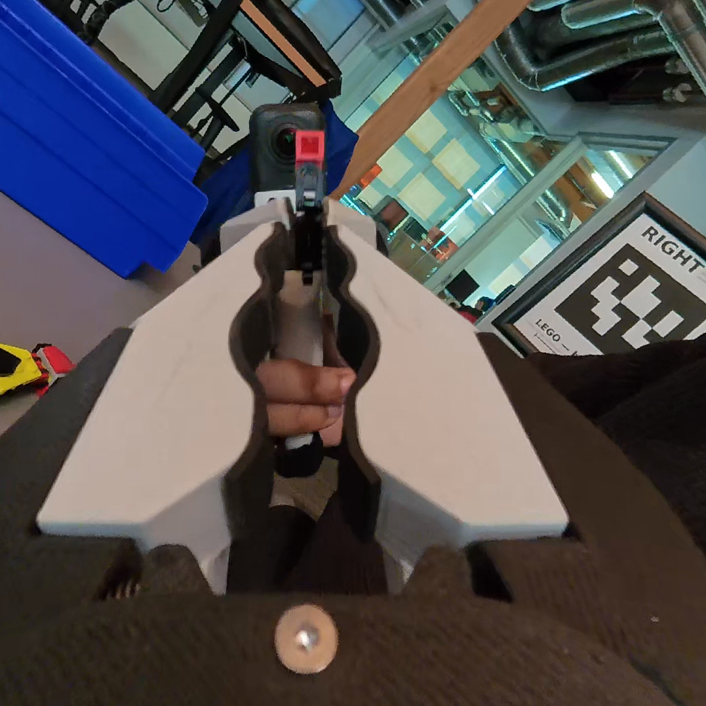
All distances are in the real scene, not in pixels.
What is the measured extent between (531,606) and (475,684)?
1.3cm

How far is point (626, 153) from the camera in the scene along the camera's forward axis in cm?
368.8

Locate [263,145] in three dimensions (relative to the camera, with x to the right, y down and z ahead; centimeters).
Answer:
(-5.2, -12.1, 28.6)

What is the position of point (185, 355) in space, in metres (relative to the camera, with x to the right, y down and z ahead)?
(-0.029, 0.000, 0.088)

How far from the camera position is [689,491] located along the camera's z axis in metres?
0.295

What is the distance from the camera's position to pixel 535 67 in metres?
3.727

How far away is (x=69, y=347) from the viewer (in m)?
0.305

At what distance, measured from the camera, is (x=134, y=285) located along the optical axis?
431 millimetres

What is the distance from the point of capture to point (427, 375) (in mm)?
88

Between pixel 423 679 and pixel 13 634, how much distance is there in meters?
0.041

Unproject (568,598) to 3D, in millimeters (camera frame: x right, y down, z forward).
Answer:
(23, 26, 64)

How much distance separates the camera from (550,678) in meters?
0.054

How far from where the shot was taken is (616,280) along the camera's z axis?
841 millimetres

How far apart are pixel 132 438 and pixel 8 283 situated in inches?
11.48

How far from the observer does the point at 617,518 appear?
7.1 cm
